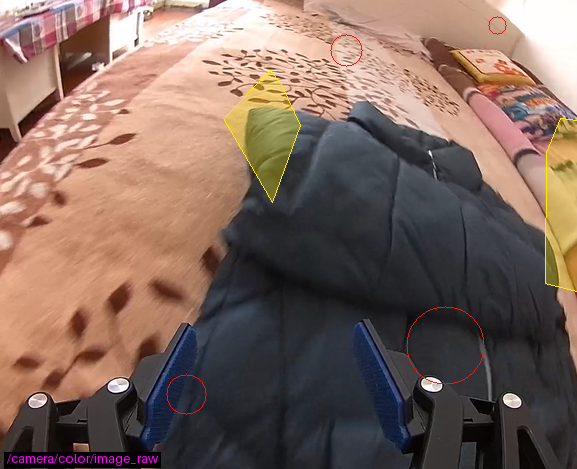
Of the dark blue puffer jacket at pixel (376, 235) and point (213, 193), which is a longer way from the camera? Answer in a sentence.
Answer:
Of the two, the dark blue puffer jacket at pixel (376, 235) and point (213, 193), the farther is point (213, 193).
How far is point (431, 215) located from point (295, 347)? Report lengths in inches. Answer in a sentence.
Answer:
Point (431, 215) and point (295, 347) sit about 6.8 in from each other.
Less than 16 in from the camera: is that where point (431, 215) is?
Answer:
yep
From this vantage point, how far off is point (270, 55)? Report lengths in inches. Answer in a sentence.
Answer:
The distance between the camera and point (270, 55) comes out to 22.6 in.
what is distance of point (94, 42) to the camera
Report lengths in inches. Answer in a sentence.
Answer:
The z-distance from the camera to point (94, 42) is 46.5 in.
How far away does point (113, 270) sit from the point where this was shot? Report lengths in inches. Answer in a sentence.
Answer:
Point (113, 270) sits 7.9 in from the camera.
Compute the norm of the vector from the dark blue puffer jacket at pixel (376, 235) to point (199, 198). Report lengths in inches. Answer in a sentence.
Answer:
From the dark blue puffer jacket at pixel (376, 235) to point (199, 198) it is 6.3 in.
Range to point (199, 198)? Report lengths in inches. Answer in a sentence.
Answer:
From where the picture was taken, point (199, 198) is about 10.5 in away.
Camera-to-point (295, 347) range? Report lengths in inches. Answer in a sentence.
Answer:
Along the camera's viewing axis, point (295, 347) is 7.0 in out.
